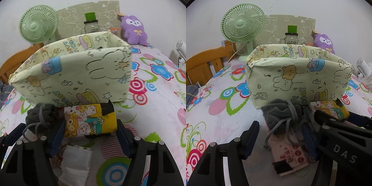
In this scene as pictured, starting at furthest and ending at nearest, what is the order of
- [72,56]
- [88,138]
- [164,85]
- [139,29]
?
[139,29]
[164,85]
[88,138]
[72,56]

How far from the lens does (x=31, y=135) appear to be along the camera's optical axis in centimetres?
12.6

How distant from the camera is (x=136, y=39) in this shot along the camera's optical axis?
0.343 m

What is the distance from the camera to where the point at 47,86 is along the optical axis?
0.115 meters

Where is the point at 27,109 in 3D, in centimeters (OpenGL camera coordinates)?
(-16.4, -3.9, -17.7)

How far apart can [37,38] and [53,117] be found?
0.407 metres

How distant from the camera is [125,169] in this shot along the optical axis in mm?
75

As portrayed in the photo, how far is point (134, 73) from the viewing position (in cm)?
20.1

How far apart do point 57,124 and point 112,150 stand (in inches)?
3.14

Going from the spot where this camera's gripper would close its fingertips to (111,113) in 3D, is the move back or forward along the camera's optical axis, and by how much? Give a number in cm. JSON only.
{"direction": "back", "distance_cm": 1.8}

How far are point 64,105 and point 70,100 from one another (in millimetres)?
21

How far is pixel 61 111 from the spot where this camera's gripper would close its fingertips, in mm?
49

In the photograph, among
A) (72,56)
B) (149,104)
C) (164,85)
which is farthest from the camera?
(164,85)

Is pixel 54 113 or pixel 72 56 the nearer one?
pixel 72 56

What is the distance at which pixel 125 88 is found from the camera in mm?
123

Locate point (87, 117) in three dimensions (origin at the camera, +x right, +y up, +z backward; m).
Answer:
(-0.006, -0.031, -0.109)

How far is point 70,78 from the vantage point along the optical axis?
0.107 meters

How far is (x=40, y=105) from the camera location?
0.132 m

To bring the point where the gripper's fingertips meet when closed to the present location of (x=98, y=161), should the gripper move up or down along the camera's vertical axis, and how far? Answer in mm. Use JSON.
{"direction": "down", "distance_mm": 46}

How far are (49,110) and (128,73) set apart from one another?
0.121m

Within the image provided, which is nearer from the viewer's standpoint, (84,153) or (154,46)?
(84,153)

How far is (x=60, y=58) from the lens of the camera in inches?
3.39

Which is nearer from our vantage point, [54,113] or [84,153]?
[84,153]

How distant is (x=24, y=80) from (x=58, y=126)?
85mm

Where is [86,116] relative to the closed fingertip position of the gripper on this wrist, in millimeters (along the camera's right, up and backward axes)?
(-6, 14, 16)

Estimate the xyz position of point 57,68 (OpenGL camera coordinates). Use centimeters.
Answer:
(-4.1, 2.9, -9.3)

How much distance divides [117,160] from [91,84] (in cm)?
10.8
